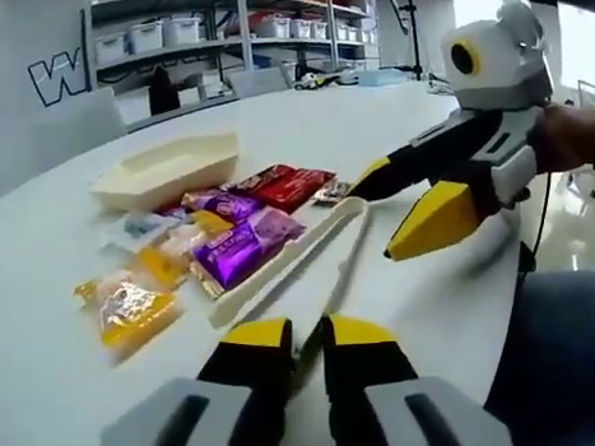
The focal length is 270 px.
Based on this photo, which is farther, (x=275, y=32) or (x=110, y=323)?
(x=275, y=32)

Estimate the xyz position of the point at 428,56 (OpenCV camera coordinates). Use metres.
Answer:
(2.609, -3.241, 4.112)

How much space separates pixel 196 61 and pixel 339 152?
9.395 ft

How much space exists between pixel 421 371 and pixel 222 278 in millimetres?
118

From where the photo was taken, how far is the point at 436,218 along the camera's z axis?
108mm

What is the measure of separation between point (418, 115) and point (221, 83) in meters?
2.456

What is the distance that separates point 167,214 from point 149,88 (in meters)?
2.539

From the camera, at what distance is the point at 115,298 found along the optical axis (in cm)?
13.1

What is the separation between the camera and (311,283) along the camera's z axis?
15.5 cm

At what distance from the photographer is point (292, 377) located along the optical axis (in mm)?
106

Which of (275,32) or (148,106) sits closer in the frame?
(148,106)

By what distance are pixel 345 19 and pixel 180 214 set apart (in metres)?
4.761

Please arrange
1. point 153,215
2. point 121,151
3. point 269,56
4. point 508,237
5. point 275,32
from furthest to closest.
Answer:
point 269,56 > point 275,32 > point 121,151 > point 153,215 > point 508,237

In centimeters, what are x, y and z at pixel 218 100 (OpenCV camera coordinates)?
(-73.4, -111.0, 220.4)

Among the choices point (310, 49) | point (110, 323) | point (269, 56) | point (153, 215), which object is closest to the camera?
point (110, 323)

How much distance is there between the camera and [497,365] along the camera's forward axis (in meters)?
0.086

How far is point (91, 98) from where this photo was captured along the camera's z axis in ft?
2.796

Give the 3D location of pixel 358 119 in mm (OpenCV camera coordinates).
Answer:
(127, -215, 520)

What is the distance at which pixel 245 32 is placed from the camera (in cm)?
202.9

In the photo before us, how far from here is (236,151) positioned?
340 mm

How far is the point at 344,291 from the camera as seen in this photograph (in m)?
0.147

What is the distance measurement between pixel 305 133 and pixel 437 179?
309 mm
